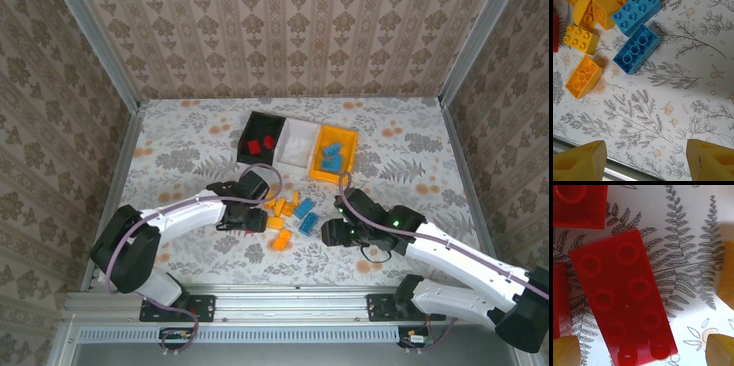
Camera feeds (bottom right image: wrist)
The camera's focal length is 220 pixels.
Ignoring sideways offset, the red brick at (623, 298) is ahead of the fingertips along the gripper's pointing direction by 0.5 in.
